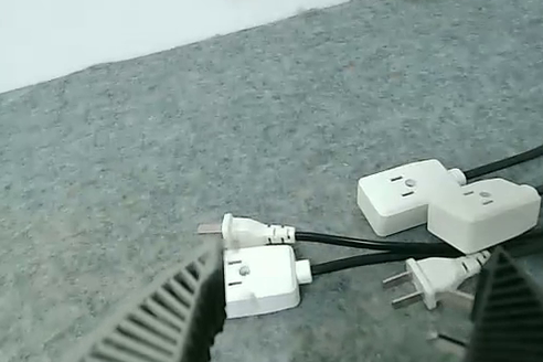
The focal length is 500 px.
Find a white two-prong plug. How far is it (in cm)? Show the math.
Location: (436, 278)
Opposite edges: (435, 257), (440, 300)
Size in the image = sqrt((440 - 435)**2 + (300 - 257)**2) = 43 px
Real size ~ 2.0 cm
Distance from the camera = focal length * real size / size in the image = 500 * 2.0 / 43 = 23.3 cm
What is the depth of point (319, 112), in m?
0.34
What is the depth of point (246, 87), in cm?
38.1
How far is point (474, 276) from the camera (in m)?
0.24
